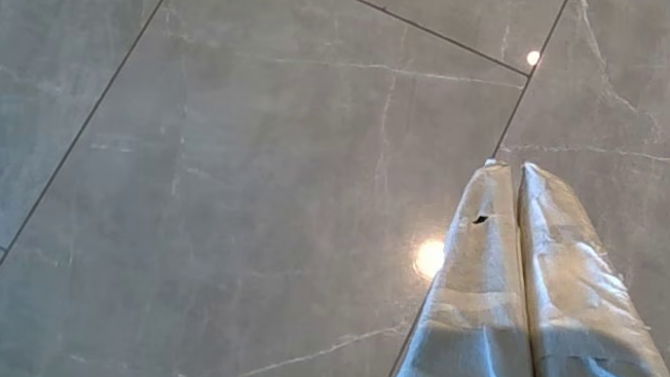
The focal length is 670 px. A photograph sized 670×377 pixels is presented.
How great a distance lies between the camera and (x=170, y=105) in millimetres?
796

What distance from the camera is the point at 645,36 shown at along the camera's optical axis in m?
0.75

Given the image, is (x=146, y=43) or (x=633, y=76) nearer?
(x=633, y=76)

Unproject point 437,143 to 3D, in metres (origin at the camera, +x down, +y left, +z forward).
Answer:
(-0.051, -0.116, 0.749)

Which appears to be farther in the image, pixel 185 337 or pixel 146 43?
pixel 146 43

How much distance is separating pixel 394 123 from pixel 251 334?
27.7cm

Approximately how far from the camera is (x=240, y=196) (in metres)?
0.76

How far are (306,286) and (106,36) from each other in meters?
0.37

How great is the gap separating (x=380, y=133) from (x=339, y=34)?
130 mm

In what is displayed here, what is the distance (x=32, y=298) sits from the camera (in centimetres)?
76.1

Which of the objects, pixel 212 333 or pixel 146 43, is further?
pixel 146 43

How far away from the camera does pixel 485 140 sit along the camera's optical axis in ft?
2.44

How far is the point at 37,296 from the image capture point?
0.76 meters

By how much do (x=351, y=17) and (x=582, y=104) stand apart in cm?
28.7

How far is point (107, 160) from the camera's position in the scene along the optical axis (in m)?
0.79

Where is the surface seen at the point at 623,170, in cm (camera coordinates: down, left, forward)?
(-2.2, -32.6, 71.7)

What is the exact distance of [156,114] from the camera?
795mm

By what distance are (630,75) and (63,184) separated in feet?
2.13

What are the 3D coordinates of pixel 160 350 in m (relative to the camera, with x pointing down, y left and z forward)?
(0.171, 0.178, 0.729)

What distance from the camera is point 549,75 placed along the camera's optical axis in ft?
2.48

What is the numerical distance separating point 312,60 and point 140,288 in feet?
1.03
